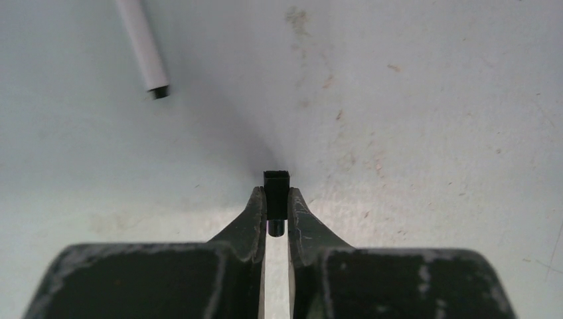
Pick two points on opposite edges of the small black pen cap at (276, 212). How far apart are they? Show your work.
True span ~ 3.5 cm
Opposite edges: (276, 171), (276, 236)
Span in the image = 236 - 171 = 65 px
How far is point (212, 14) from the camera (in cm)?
13.5
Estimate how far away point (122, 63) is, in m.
0.136
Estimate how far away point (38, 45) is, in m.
0.131
